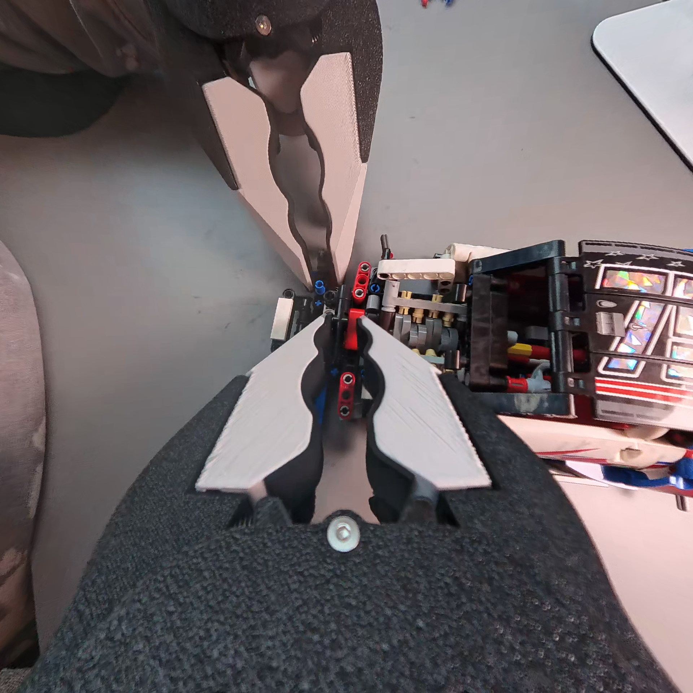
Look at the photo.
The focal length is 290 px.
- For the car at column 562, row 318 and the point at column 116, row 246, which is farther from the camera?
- The point at column 116, row 246, by depth.
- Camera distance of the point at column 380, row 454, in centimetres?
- Close to 7.0cm.
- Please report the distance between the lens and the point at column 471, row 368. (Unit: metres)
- Looks like 0.124m.
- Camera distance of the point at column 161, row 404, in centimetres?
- 17.4cm, roughly.
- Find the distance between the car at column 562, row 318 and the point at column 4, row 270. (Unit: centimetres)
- I'd say 30.9cm.
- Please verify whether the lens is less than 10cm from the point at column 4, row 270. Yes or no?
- No.
